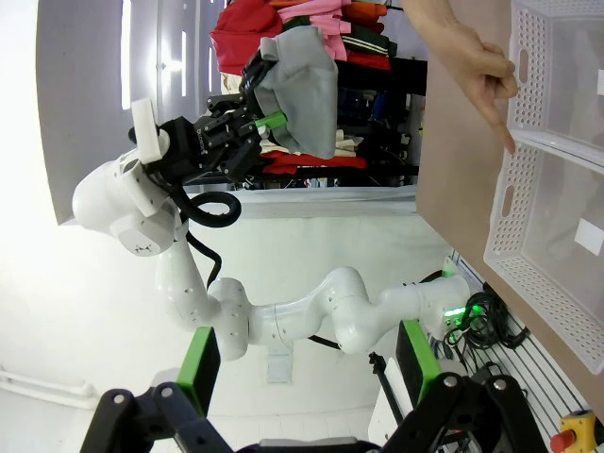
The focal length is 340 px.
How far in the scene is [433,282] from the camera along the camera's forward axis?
0.900m

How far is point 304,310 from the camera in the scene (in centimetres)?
84.2

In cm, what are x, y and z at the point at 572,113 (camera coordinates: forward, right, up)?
(35.8, 38.2, 16.8)

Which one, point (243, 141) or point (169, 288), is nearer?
point (243, 141)

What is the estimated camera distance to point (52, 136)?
1.635m

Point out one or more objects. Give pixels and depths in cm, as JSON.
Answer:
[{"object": "pouch", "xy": [304, 90], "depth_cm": 33.7}, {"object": "smaller basket", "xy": [528, 48], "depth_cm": 37.2}]

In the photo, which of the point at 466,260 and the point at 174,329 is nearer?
the point at 466,260

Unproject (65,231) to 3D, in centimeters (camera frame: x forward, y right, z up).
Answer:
(175.2, -146.1, 0.2)

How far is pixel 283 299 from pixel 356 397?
1.133 m

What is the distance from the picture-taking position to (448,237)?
76.3cm

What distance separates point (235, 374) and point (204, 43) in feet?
18.935

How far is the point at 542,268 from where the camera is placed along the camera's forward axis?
453 millimetres

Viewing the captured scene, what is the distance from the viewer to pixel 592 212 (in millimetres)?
344

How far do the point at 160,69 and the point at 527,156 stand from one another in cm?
439.8

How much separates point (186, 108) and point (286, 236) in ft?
14.310

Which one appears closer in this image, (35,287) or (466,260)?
(466,260)

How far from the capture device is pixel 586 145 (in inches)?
13.14

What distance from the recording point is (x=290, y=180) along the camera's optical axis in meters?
2.069
